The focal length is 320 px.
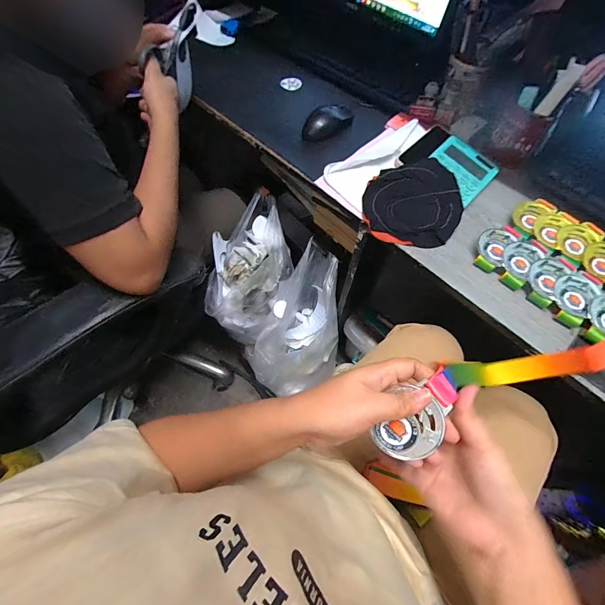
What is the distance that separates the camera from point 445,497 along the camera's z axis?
275 mm

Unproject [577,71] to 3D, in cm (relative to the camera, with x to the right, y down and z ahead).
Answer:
(39.3, -33.1, 45.6)

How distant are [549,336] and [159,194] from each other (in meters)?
0.56

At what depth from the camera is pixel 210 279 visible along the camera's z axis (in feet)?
2.40

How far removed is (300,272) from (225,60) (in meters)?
0.51

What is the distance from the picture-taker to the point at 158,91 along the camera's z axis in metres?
0.48

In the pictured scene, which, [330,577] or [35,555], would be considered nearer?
[35,555]

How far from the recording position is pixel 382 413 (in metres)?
0.25

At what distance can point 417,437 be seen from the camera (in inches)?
11.01

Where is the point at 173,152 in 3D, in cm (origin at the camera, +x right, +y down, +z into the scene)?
(-19.1, -22.3, 47.4)

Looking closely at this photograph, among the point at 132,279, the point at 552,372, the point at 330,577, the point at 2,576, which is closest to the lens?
the point at 2,576

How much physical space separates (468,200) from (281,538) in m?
0.53

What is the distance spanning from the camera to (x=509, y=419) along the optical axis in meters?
0.47

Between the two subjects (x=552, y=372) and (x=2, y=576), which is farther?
(x=552, y=372)

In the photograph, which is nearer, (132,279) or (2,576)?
(2,576)

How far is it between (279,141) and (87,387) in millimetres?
635

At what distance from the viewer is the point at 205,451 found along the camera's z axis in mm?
304

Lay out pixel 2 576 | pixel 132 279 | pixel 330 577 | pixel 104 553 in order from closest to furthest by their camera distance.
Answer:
pixel 2 576, pixel 104 553, pixel 330 577, pixel 132 279

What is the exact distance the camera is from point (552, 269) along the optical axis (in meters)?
0.45

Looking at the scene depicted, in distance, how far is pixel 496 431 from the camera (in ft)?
1.55

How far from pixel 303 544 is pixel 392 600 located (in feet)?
0.28

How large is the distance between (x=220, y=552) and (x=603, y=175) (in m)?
0.73

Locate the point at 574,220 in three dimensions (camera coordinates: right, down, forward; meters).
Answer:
(0.420, -0.127, 0.494)
